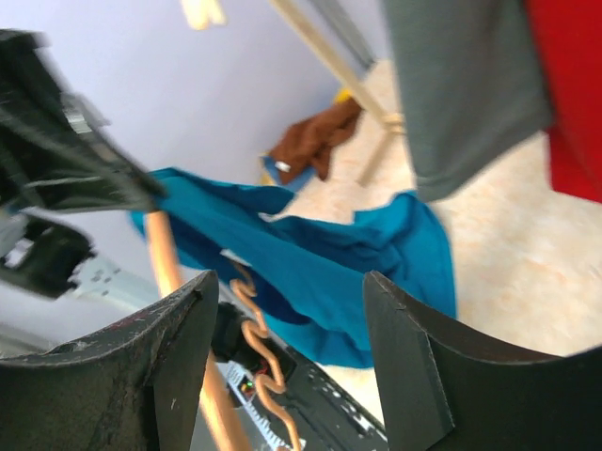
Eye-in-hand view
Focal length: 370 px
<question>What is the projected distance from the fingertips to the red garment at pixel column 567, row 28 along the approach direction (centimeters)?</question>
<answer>approximately 11.6 centimeters</answer>
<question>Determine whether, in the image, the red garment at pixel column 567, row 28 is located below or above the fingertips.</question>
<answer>above</answer>
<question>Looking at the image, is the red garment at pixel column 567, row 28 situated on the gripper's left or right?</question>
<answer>right</answer>
